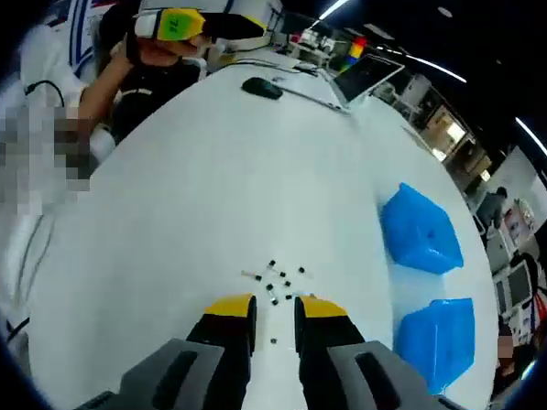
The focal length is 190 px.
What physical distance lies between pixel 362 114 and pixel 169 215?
2.342ft

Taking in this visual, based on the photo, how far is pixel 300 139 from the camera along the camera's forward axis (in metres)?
0.334

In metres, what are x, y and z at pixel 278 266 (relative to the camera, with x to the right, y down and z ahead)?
(0.004, 0.059, 0.178)

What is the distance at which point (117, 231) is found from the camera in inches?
5.66

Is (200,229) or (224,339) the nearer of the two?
(224,339)

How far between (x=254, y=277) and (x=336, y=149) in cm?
29.3

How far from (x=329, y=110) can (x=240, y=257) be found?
0.500 metres

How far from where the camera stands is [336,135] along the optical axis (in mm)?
398

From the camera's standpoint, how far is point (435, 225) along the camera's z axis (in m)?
0.292

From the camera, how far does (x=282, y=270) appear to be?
0.580 feet

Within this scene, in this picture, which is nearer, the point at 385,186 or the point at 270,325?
the point at 270,325

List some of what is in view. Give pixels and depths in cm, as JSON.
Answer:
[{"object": "laptop", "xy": [367, 76], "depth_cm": 47.3}, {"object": "dark mouse", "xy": [262, 88], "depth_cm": 39.6}, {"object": "resistors", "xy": [282, 274], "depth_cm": 17.3}]

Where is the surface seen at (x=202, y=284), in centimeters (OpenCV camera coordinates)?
(-6.0, 6.7, 14.7)

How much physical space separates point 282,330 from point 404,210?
227 millimetres

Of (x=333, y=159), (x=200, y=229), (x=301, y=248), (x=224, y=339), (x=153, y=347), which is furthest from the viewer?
(x=333, y=159)

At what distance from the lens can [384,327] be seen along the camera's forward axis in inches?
6.39

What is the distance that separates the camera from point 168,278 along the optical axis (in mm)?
139

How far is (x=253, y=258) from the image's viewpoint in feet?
0.577
